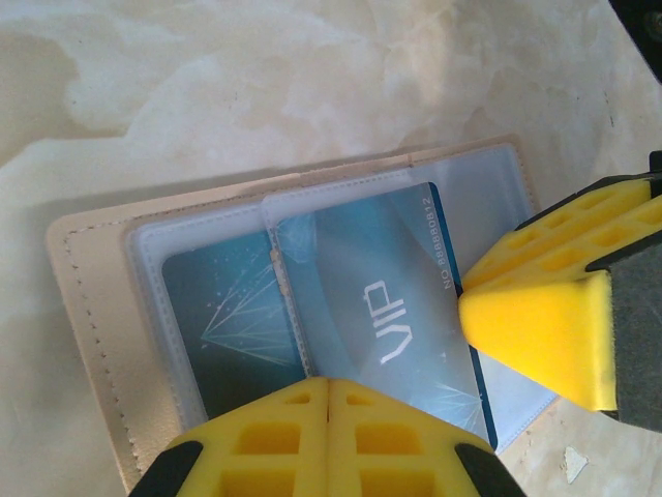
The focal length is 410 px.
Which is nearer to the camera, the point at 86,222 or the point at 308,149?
the point at 86,222

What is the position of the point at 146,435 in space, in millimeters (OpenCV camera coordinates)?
(-37, 38, 83)

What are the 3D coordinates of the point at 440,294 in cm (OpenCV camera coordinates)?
(3.4, 1.3, 12.0)

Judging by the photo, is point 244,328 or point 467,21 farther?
point 467,21

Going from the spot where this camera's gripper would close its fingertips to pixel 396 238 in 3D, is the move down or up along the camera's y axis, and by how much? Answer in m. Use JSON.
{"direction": "up", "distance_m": 0.038}

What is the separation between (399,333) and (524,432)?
77 mm

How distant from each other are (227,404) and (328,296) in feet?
0.111

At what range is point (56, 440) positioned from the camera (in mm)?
78

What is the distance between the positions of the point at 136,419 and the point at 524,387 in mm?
125

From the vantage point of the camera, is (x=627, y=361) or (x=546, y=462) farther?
(x=546, y=462)

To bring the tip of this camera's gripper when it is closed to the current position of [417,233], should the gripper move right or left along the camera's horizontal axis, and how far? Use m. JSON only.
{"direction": "right", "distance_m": 0.026}

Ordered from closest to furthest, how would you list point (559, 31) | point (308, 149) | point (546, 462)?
point (308, 149)
point (546, 462)
point (559, 31)

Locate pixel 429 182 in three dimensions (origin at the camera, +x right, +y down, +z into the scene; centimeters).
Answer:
(3.3, -2.1, 12.6)

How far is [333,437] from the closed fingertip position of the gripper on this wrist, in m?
0.029

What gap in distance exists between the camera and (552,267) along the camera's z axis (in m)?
0.104

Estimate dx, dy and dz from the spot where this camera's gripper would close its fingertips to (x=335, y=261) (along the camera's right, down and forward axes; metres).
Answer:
(0.002, -0.032, 0.010)

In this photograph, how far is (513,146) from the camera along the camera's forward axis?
0.168m

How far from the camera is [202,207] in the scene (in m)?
0.095

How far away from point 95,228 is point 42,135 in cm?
2.3

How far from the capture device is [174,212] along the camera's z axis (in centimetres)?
9.2

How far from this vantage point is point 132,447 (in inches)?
3.25

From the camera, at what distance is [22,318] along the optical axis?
7.8 centimetres

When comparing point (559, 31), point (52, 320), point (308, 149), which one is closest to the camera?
point (52, 320)

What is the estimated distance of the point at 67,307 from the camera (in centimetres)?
8.1

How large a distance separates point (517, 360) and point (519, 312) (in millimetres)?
14

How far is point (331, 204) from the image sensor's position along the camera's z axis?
0.354ft

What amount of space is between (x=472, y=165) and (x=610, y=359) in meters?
0.081
